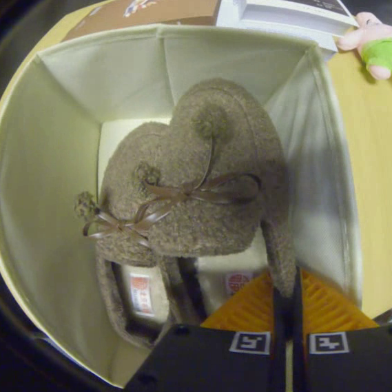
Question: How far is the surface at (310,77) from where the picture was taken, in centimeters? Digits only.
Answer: 10.6

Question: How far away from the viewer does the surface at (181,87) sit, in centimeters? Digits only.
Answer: 17.1

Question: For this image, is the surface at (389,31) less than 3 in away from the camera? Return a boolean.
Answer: false

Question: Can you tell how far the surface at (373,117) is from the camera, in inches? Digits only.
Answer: 10.7

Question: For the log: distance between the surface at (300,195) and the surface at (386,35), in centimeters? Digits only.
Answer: 41.0

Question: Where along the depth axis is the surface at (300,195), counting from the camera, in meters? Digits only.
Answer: 0.136

